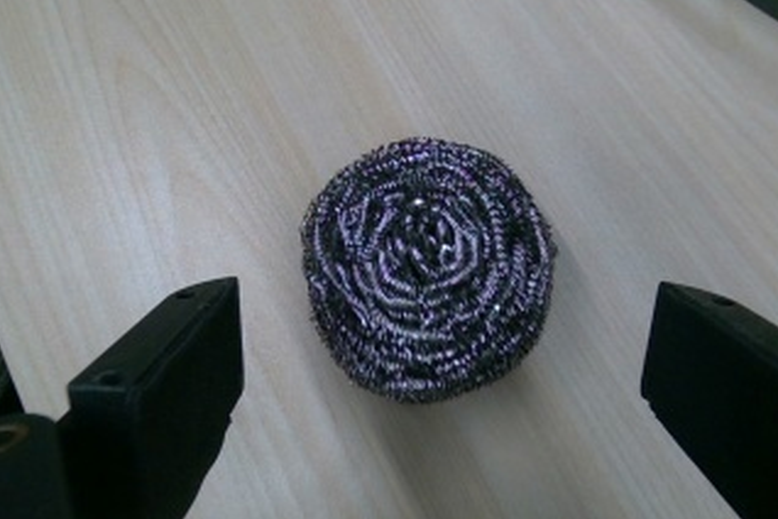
breadth of the steel scourer	2.2 inches.
the steel scourer camera range	4.4 inches.
